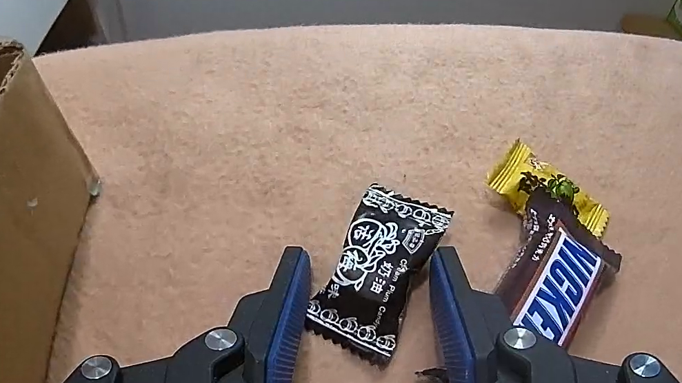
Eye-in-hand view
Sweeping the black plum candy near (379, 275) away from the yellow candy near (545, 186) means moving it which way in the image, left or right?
left

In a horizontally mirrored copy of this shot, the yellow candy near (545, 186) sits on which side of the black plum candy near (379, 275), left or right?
left

